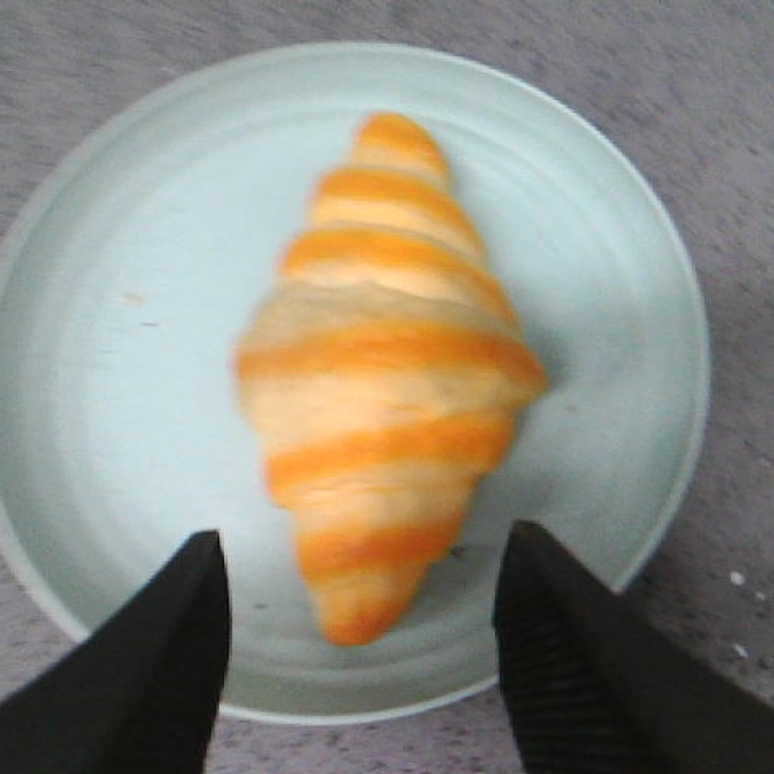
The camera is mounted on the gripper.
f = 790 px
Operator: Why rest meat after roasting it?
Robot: Resting lets the juices settle back into the meat so it stays moist when cut.
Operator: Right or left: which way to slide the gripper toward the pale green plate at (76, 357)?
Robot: left
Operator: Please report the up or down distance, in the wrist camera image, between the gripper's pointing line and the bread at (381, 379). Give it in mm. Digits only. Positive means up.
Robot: +1
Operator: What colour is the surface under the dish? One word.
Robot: Grey
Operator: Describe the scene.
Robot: A croissant-shaped item with orange and cream bands lies on a pale green-blue round plate. The plate rests on a grey, speckled surface. Two dark gripper fingers reach in from the bottom of the view.
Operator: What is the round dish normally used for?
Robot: Serving food
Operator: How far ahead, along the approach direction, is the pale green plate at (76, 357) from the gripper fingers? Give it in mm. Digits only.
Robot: 132
